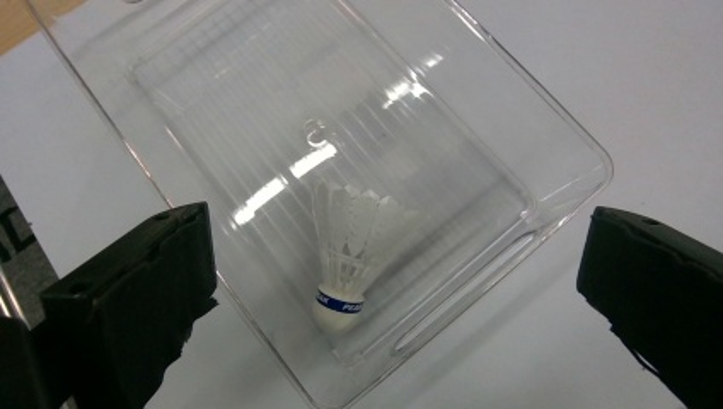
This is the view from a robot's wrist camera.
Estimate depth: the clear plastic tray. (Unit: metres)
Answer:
Approx. 0.232 m.
